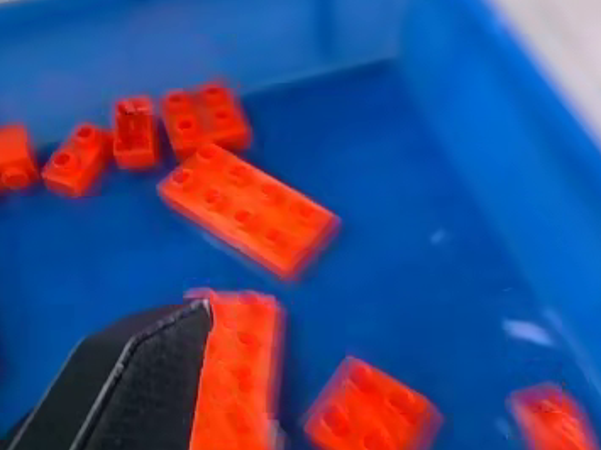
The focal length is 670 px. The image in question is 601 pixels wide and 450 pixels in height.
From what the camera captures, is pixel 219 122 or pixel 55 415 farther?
pixel 219 122

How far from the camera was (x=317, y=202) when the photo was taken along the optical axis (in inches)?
10.20

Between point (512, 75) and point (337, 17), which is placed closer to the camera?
point (512, 75)

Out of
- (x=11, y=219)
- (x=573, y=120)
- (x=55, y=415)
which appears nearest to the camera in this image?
(x=55, y=415)

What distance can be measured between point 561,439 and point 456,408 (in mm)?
33

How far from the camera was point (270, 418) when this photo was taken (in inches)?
7.97

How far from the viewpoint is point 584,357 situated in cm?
21.0

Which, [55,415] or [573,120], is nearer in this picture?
[55,415]

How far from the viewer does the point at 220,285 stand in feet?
0.782

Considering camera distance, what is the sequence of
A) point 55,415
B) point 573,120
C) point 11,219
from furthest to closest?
point 11,219 → point 573,120 → point 55,415

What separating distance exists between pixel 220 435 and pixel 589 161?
13.6 cm

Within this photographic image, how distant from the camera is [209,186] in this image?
0.255 m

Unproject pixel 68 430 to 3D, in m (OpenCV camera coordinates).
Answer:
(-0.022, 0.020, 0.064)

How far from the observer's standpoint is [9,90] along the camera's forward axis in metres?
0.262

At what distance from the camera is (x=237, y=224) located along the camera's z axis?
0.243 m

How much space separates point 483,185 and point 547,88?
51mm

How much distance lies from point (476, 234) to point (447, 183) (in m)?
0.025

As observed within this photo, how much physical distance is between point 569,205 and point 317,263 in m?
0.089

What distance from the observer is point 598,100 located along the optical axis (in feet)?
0.974

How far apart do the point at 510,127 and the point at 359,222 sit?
6.4 cm

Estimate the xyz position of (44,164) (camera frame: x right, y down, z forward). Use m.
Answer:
(-0.102, -0.024, 0.275)

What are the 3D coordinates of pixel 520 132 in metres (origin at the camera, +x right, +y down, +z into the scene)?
(0.074, -0.031, 0.225)

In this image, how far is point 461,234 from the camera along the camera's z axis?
24.9 centimetres
